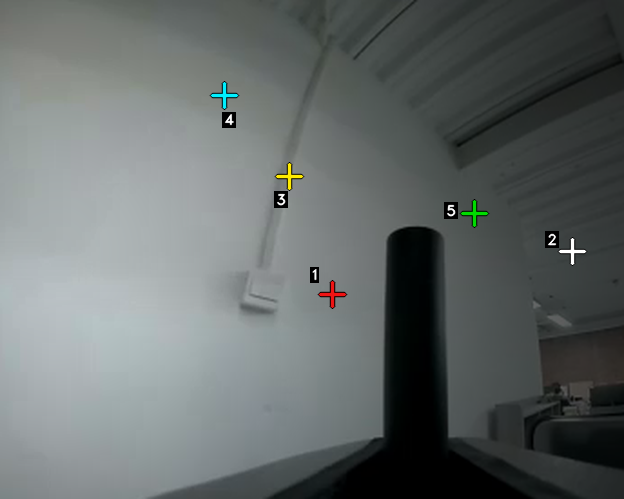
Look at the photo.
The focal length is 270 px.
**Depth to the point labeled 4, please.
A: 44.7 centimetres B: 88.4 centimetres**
B: 88.4 centimetres

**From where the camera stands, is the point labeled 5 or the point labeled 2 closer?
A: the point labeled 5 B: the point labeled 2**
A: the point labeled 5

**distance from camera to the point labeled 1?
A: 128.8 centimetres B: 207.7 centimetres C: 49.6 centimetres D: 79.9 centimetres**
D: 79.9 centimetres

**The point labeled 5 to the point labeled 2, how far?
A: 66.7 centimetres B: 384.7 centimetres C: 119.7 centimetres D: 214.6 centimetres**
D: 214.6 centimetres

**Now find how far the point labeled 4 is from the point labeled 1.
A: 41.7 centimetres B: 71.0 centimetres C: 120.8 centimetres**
B: 71.0 centimetres

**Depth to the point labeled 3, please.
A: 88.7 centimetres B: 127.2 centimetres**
A: 88.7 centimetres

